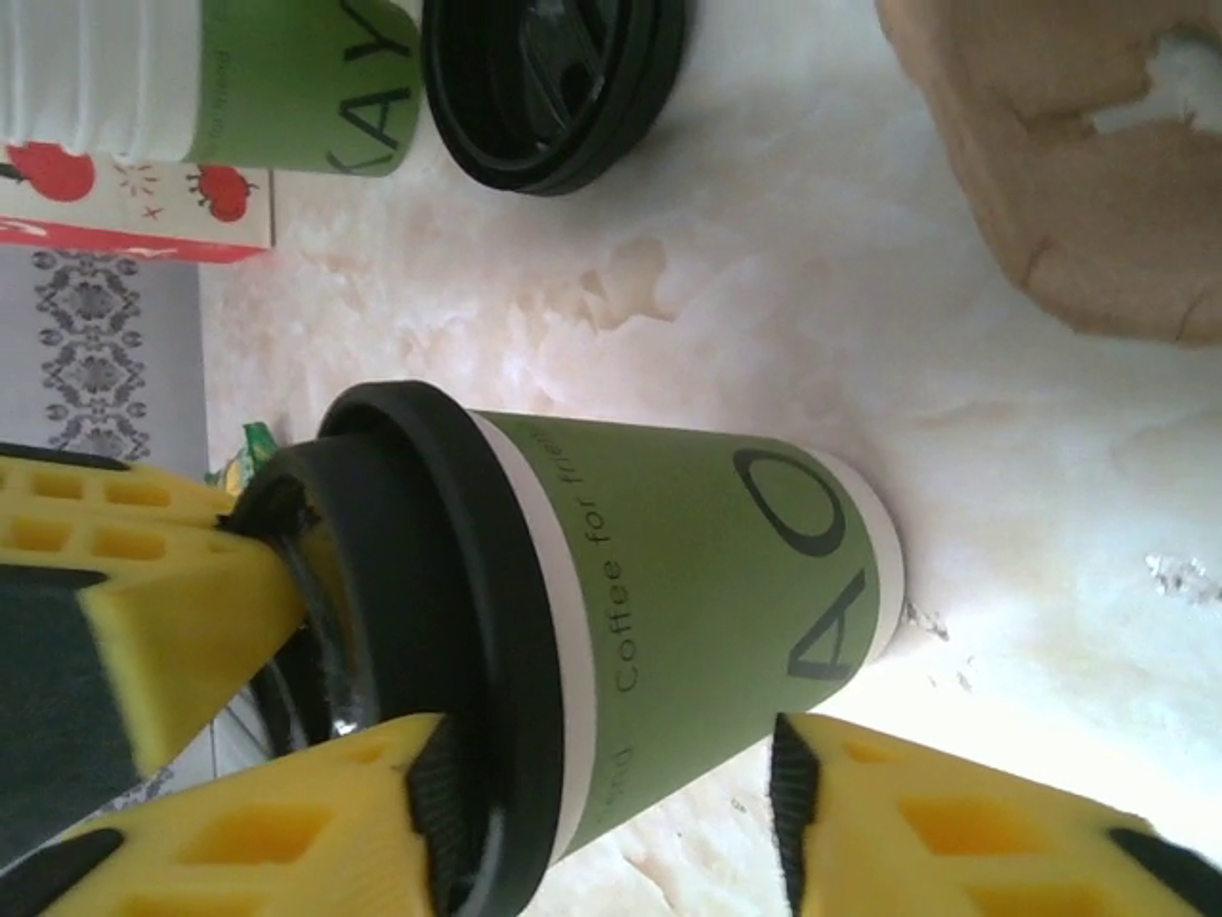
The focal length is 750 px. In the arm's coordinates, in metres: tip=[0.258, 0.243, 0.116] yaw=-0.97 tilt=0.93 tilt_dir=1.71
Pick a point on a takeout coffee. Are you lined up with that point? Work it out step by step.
Takeout coffee: at (705, 574)
Going straight down, the gripper lands at: (985, 602)
Error right in the picture ≈ -0.014 m
Error up in the picture ≈ 0.015 m
Picture right, in the arm's axes = (cos(yaw), sin(yaw)) = (cos(-0.97), sin(-0.97)) = (0.565, -0.825)
Picture up, in the arm's axes = (-sin(yaw), cos(yaw)) = (0.825, 0.565)
Move = error right * picture right + error up * picture up = -0.014 * (0.565, -0.825) + 0.015 * (0.825, 0.565) = (0.004, 0.020) m
Goal = tip + move = (0.258, 0.243) + (0.004, 0.020) = (0.262, 0.263) m
Distance to move = sqrt(0.004^2 + 0.020^2) = 0.02040 m
Lined up (within 0.02 m)? 0.02040 >= 0.02, so no
